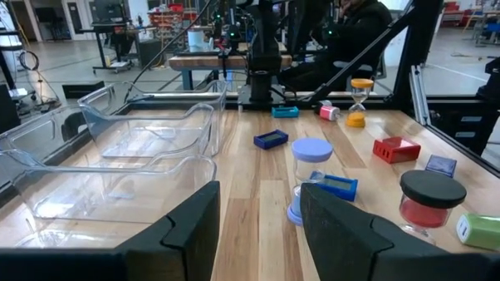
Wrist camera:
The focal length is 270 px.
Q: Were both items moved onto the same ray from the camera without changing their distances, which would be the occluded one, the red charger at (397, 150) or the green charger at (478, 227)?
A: The red charger
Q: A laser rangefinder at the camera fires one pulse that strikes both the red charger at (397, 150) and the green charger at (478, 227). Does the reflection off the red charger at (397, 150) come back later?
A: Yes
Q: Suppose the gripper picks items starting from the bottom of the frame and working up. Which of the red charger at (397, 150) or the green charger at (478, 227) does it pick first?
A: The green charger
